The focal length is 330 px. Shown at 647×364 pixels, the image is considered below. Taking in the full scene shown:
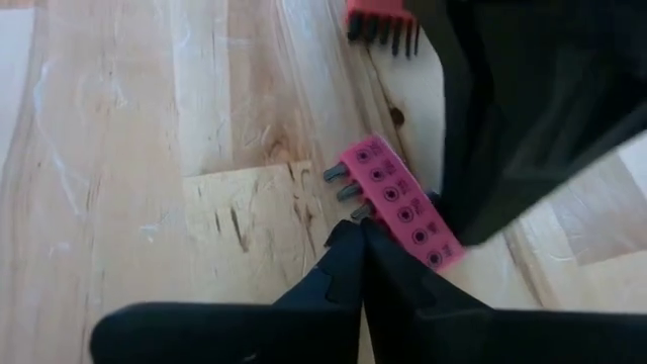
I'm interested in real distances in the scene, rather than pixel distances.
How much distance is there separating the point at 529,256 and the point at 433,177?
44 millimetres

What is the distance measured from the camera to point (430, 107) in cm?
13.4

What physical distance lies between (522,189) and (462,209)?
16mm

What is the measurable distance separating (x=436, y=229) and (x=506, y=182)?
0.081ft

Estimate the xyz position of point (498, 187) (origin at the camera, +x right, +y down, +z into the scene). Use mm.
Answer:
(43, 1, 80)

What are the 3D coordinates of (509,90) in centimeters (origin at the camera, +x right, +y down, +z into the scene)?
(3.7, -1.9, 6.6)

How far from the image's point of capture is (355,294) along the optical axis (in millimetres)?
64

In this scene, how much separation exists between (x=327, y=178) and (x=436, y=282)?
54mm

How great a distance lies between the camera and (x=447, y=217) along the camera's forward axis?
0.319 ft

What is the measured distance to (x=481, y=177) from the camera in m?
0.083

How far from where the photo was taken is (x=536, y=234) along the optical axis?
0.120 m

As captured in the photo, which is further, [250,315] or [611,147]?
[611,147]

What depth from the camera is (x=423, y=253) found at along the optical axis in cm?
9.4

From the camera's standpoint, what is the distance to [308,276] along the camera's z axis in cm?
6.9

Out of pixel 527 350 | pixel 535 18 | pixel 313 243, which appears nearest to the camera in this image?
pixel 527 350

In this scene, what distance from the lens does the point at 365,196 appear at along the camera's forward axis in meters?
0.105

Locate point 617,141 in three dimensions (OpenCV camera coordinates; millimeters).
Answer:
(64, -10, 71)

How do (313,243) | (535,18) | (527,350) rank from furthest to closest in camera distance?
(313,243), (535,18), (527,350)

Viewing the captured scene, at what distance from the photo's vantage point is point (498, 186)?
80mm

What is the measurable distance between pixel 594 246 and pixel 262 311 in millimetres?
138

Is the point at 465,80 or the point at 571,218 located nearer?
the point at 465,80

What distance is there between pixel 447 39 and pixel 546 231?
0.089 m

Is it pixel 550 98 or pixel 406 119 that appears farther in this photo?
pixel 406 119
